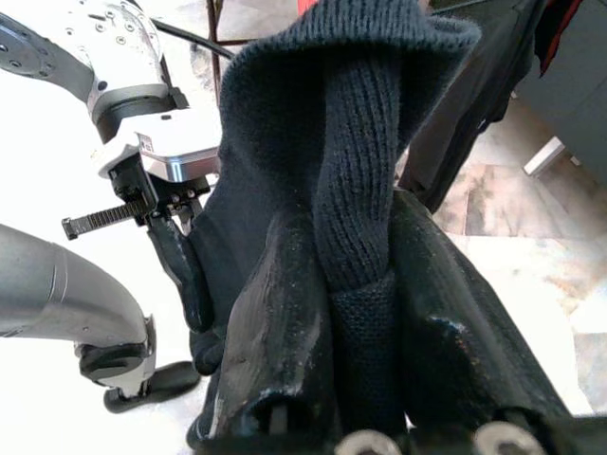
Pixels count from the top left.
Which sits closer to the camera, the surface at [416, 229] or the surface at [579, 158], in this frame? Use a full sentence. In the depth comparison of the surface at [416, 229] and the surface at [579, 158], the closer one is the surface at [416, 229].
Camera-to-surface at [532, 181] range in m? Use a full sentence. As far as I can tell, the surface at [532, 181] is 1.166 m from the camera.
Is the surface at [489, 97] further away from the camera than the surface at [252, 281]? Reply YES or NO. YES.
